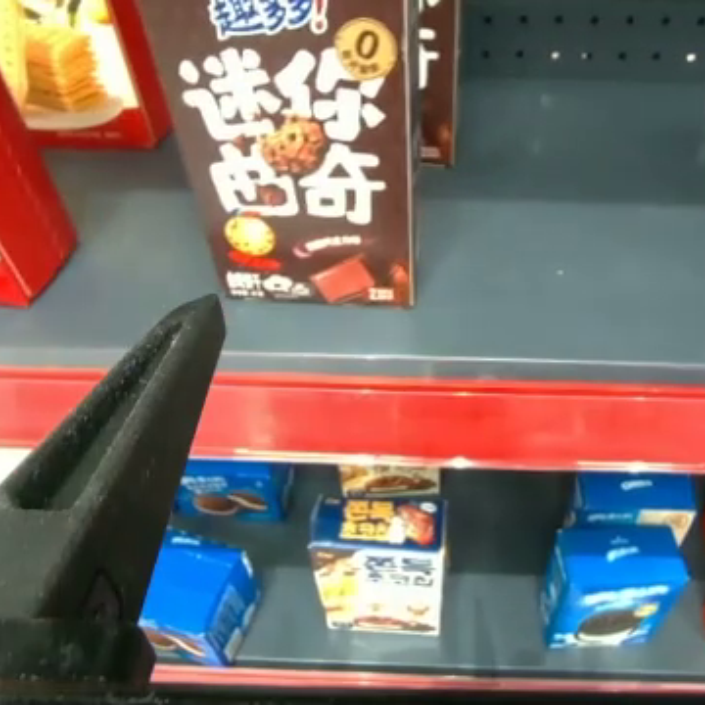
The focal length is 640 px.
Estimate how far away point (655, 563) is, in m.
0.530
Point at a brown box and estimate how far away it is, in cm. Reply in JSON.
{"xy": [288, 81], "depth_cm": 22.9}
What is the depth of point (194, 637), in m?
0.548
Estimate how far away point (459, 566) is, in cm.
66.5
